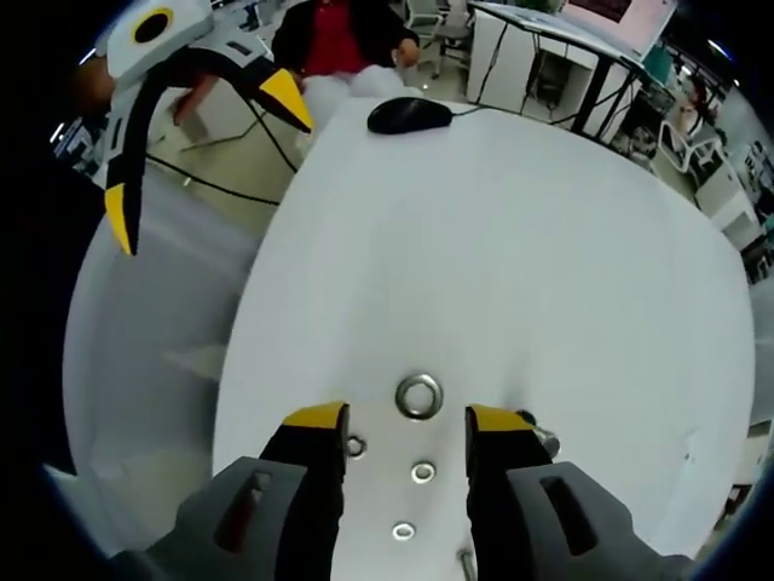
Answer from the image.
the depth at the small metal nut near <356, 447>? 170 mm.
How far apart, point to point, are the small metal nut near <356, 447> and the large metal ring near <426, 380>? 76 mm.
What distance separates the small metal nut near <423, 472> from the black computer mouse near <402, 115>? 368 mm.
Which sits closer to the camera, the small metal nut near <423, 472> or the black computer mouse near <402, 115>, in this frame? The small metal nut.
